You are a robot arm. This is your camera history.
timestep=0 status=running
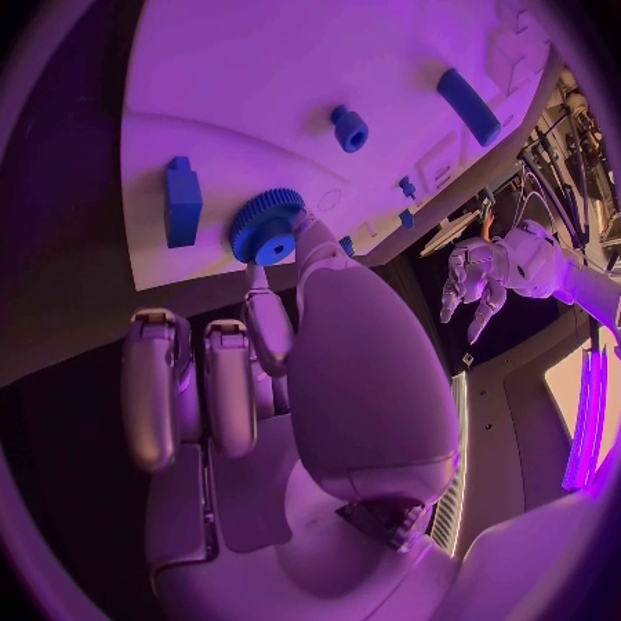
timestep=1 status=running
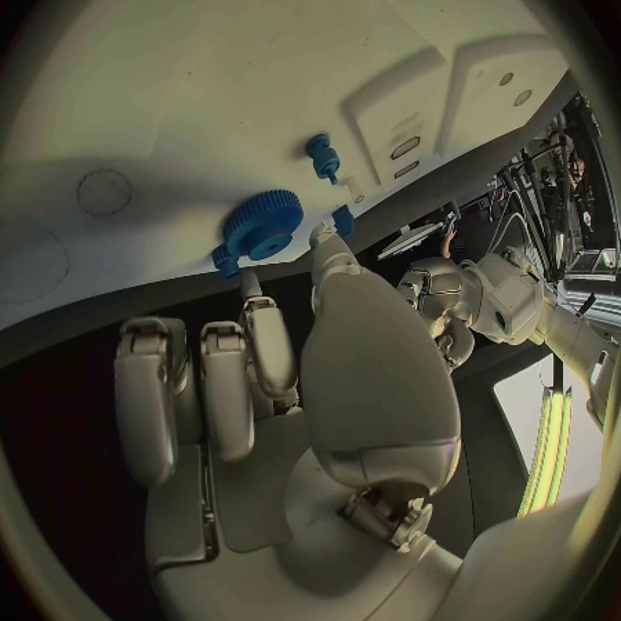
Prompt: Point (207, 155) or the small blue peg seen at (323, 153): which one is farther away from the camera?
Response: The small blue peg seen at (323, 153).

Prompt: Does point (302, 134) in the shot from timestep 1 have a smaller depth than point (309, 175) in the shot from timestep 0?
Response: Yep.

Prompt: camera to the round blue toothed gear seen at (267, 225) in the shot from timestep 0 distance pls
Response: 110 mm.

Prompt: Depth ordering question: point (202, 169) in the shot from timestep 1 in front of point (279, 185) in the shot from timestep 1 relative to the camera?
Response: Yep.

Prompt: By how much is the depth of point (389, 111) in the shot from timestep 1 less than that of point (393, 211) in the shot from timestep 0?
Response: 177 mm.

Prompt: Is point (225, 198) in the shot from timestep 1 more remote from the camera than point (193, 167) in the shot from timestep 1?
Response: Yep.

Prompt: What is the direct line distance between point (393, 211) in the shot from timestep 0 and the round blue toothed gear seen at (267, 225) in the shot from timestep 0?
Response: 213 mm.

